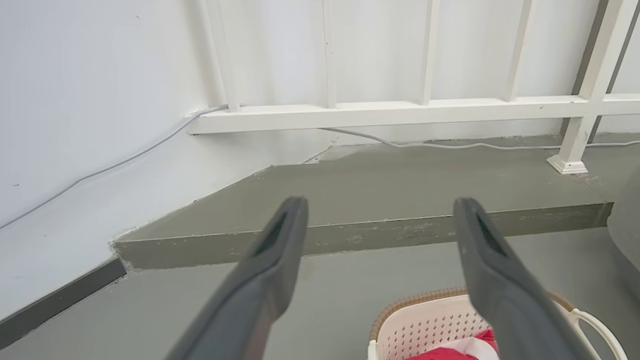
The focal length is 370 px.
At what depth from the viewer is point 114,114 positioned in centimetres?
63.8

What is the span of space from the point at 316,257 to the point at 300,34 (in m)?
0.502

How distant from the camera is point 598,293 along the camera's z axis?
606mm

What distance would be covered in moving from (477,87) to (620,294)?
2.033 ft

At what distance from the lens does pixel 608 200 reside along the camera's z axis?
72.3 centimetres

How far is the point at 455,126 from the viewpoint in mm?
998

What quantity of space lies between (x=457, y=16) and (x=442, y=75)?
147mm

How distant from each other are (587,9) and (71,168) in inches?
47.05

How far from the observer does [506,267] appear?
0.073 metres

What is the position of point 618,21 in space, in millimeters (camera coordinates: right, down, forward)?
(595, -320, 655)

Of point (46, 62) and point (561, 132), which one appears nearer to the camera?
point (46, 62)

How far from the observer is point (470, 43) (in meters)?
0.919

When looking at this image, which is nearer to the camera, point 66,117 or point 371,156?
point 66,117

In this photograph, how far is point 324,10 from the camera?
65.2cm

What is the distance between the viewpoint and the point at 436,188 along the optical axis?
806 millimetres

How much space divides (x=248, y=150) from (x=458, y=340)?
23.42 inches

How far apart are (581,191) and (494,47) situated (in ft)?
1.428

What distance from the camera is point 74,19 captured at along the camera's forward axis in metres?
0.550

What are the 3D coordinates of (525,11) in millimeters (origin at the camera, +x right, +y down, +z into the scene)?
(389, -321, 651)

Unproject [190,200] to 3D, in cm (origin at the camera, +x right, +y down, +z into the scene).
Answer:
(-27.1, 4.3, 81.2)
